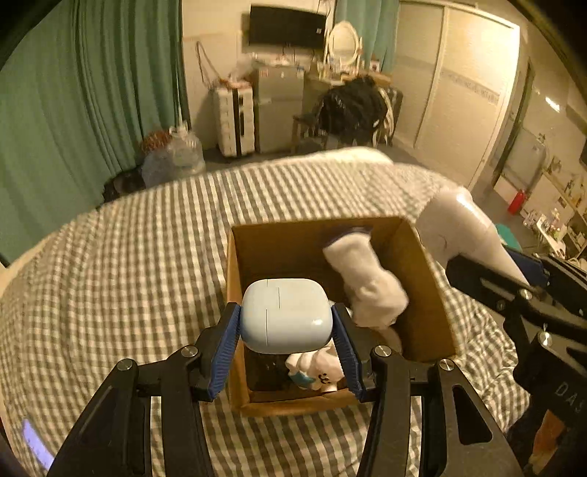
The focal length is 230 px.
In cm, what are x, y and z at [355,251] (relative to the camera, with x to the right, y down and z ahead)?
(8.0, 0.0, 24.8)

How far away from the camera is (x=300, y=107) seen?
1.678 metres

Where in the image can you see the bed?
(128, 275)

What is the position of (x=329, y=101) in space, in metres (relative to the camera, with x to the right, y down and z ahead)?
(0.252, -0.854, 1.065)

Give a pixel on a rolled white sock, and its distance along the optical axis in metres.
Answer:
[367,283], 0.242 metres

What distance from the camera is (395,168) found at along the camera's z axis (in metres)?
0.530

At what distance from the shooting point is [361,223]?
0.843ft

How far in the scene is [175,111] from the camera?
5.277 ft

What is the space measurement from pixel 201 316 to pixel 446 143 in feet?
8.388

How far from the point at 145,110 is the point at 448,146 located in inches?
116.47

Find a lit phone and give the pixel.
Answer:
(37, 444)

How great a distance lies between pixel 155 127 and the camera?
1.656 metres

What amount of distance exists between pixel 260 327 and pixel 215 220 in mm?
306

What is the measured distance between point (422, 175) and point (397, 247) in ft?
1.360

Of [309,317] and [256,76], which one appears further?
[256,76]

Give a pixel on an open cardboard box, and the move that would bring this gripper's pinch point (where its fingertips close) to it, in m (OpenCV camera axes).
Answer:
(426, 279), offset (0.161, -0.003, 0.089)

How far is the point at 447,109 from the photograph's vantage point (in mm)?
1485

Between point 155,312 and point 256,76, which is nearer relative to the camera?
point 155,312

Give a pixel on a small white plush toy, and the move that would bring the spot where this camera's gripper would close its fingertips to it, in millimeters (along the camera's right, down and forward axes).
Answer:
(316, 367), offset (32, 83, 76)

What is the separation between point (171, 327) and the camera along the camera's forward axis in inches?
10.57

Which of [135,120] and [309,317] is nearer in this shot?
[309,317]

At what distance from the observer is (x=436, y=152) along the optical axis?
1847 mm
